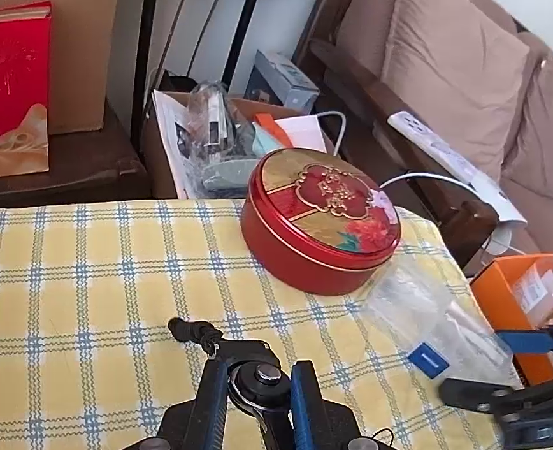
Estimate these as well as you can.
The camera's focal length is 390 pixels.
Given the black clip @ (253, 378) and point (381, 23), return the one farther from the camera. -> Point (381, 23).
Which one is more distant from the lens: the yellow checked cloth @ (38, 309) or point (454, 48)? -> Point (454, 48).
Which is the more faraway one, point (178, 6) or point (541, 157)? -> Point (541, 157).
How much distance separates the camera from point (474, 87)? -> 89.5 cm.
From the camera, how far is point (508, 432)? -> 15.4 cm.
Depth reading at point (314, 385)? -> 10.4 cm.
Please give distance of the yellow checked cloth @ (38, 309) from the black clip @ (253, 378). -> 15.0 cm.
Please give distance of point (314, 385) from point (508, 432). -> 13.3 cm.
